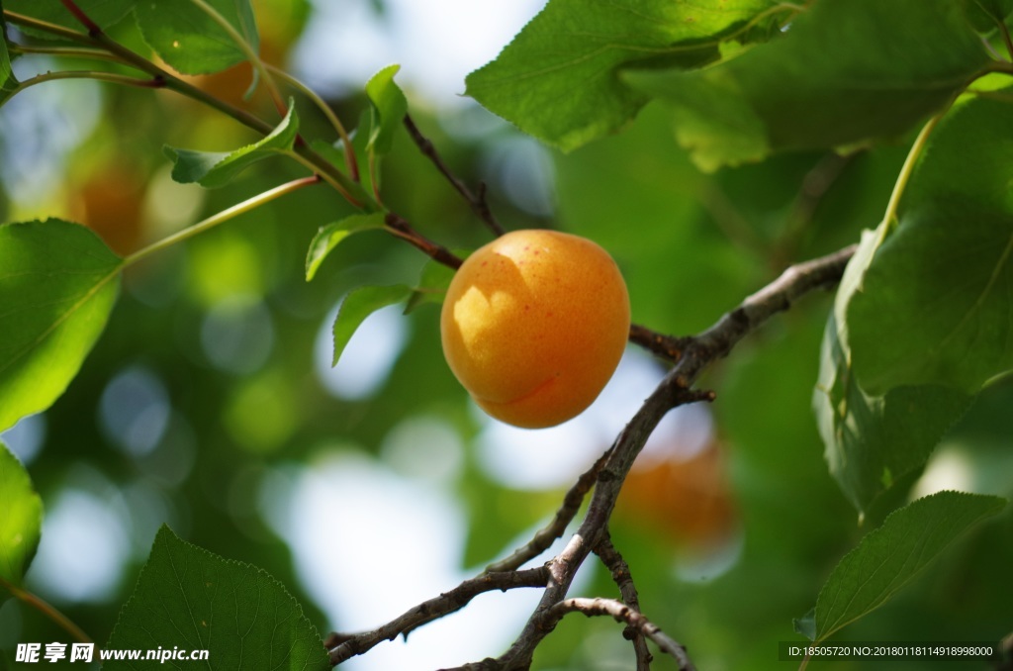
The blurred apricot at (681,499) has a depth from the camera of 591 mm.
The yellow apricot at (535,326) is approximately 42 mm in width.
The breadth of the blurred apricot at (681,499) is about 46 mm.
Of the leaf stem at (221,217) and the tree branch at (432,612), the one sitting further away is the leaf stem.
